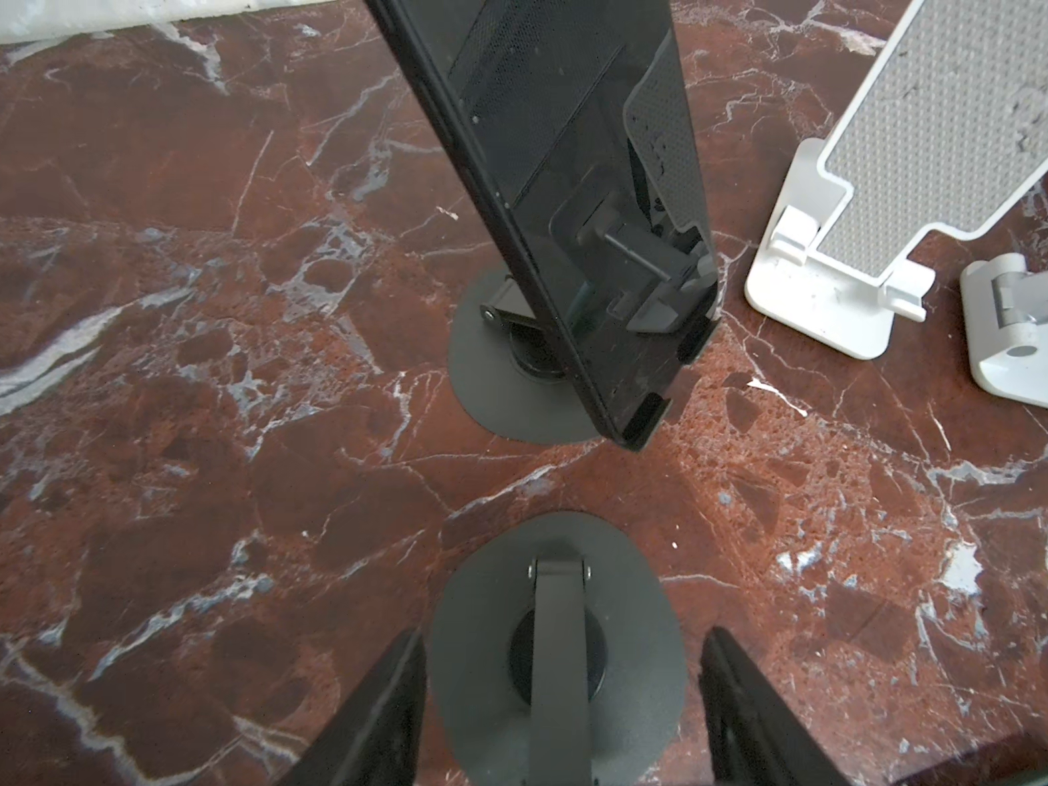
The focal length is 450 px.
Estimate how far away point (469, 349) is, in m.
0.19
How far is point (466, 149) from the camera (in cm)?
8.0
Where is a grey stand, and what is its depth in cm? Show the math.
Pixel: (525, 405)
Opposite edges: (461, 300), (546, 444)
Size in the image = √((546 - 461)² + (444 - 300)²) = 167 px
True size ≈ 7.0 cm
Depth = focal length × true size / size in the image = 450 × 7.0 / 167 = 18.9 cm
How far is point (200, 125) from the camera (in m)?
0.22
